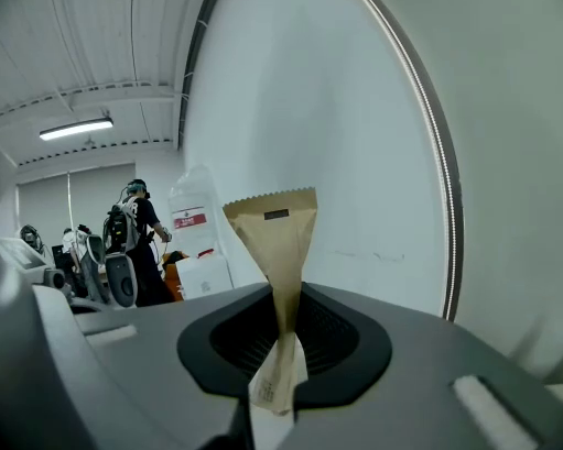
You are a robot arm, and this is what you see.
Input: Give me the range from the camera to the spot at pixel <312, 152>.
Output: 25.4cm
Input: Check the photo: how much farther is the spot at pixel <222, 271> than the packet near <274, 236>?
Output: 86.3cm
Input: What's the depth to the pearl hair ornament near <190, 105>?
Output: pearl hair ornament not visible
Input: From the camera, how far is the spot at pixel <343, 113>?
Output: 18.8cm
